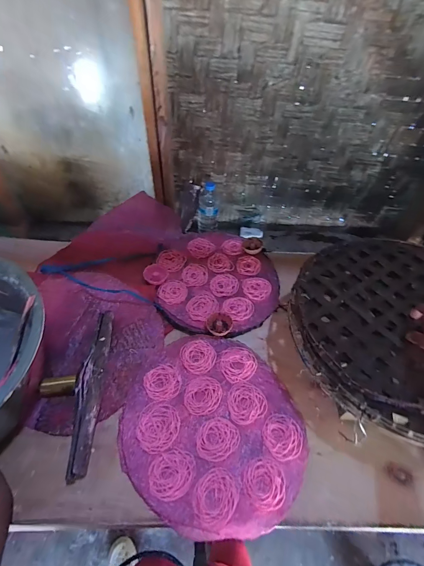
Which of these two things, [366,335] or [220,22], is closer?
[366,335]

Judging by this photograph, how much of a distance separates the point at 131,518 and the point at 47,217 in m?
0.918

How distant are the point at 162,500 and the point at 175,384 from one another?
0.634 feet

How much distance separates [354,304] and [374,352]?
10.1 centimetres

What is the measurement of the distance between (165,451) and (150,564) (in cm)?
15.6

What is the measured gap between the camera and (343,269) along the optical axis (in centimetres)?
62.9

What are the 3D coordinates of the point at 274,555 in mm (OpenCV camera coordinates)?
(245, 1066, 1120)

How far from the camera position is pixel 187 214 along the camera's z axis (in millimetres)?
992

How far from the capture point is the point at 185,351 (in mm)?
646

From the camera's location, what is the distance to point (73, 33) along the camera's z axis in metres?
0.873

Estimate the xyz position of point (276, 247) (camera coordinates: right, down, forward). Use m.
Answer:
(0.237, -0.130, 1.056)

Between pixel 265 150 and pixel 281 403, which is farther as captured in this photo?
pixel 265 150

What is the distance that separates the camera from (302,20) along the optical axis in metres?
0.617

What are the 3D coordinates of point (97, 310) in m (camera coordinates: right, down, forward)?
(-0.276, 0.067, 0.688)

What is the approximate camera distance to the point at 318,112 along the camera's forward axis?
0.771 m

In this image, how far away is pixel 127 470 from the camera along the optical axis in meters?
0.507

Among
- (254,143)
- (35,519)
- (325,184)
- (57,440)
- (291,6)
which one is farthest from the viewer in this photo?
(325,184)

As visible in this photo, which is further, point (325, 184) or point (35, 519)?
point (325, 184)

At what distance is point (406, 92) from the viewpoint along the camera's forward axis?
732mm

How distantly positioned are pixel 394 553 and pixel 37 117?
6.800 ft

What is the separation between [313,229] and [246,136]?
1.419 feet

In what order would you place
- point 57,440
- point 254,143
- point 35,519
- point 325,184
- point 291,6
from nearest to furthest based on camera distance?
point 35,519 → point 57,440 → point 291,6 → point 254,143 → point 325,184

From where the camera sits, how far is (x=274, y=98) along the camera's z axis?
2.436 ft
